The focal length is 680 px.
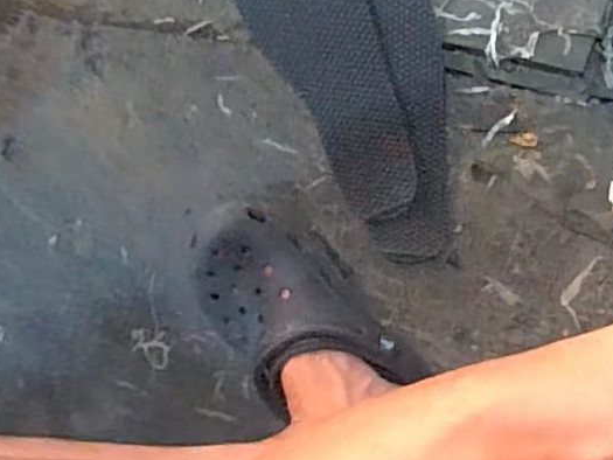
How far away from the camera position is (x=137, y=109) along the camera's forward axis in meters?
0.587

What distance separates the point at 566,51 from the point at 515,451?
0.976 feet

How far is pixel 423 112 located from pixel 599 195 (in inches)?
5.70

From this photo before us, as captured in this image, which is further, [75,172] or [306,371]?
[75,172]

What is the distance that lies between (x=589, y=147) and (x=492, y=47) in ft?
0.339

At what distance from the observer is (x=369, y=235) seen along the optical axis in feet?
1.781

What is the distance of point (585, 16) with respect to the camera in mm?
432

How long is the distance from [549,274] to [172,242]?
310 millimetres

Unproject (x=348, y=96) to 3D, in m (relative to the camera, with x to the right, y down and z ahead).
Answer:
(0.034, -0.102, 0.509)

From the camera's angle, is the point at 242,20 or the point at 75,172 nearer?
the point at 242,20

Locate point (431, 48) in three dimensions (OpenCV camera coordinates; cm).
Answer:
(9.2, -13.2, 47.6)

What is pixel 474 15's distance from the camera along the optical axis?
45.7 centimetres

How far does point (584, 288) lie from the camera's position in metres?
0.500

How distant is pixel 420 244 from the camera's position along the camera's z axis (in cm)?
53.5

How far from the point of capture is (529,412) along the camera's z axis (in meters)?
0.260

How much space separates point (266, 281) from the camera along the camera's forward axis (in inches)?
21.06

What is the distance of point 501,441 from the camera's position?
26.1cm

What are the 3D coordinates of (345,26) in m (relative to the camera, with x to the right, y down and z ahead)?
(0.030, -0.149, 0.487)

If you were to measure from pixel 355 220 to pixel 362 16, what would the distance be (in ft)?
0.517

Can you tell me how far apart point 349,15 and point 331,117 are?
80 mm
